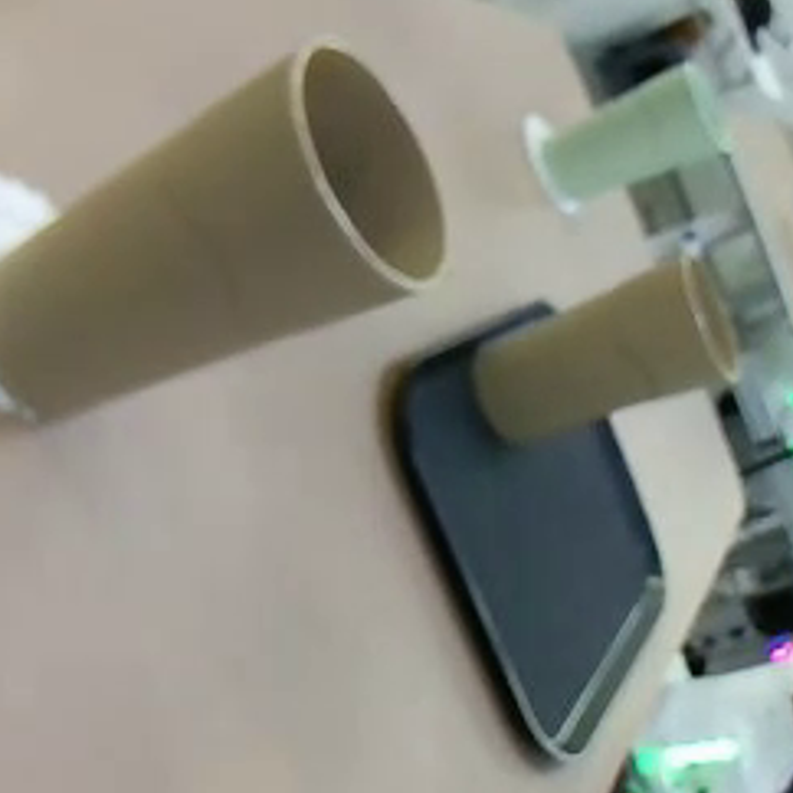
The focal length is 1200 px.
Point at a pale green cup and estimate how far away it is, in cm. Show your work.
Location: (666, 129)
Opposite edges: (615, 99), (643, 180)
Span in the image = √((643 - 615)² + (180 - 99)²) = 86 px
Actual span ≈ 7.6 cm
Depth = focal length × actual span / span in the image = 1200 × 7.6 / 86 = 106.0 cm
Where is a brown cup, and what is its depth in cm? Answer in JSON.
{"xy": [286, 214], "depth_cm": 33.5}
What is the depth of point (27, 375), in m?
0.393
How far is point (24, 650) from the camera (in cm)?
37.1
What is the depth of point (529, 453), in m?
0.821
